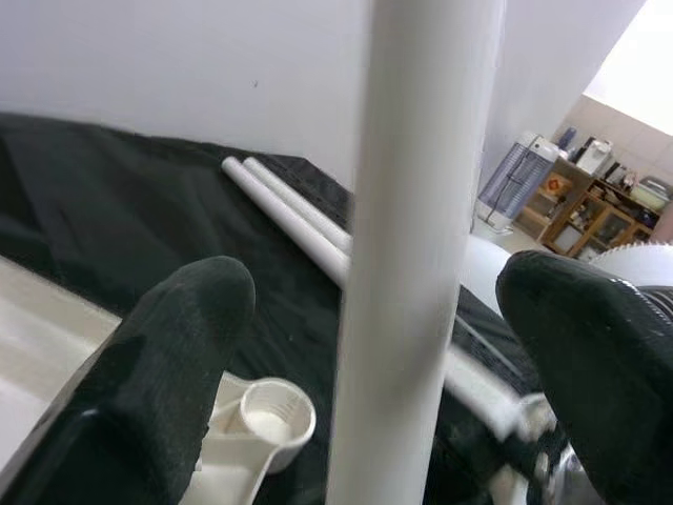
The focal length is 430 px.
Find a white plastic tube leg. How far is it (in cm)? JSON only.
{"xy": [433, 46], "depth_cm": 8.1}
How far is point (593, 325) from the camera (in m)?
0.069
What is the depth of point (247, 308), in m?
0.093
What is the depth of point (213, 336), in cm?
7.8
